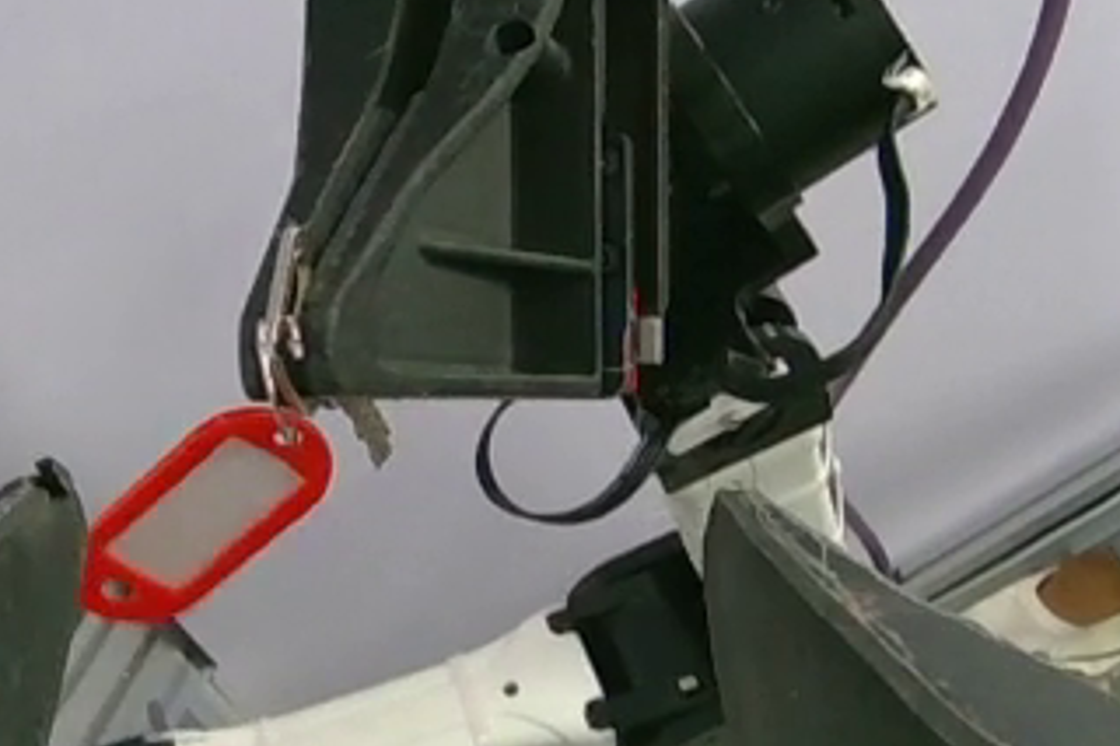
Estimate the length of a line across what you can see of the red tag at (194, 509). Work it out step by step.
True size ≈ 1.9 cm
Edges: (157, 464), (240, 564)
Size in the image = √((240 - 157)² + (564 - 464)²) = 130 px
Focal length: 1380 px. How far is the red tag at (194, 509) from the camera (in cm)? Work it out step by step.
Depth = focal length × true size / size in the image = 1380 × 1.9 / 130 = 20.2 cm
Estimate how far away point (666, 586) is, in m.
0.596
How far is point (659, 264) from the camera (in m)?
0.268
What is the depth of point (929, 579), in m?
0.792
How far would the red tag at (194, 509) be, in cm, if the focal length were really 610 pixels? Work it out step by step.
Depth = focal length × true size / size in the image = 610 × 1.9 / 130 = 8.9 cm
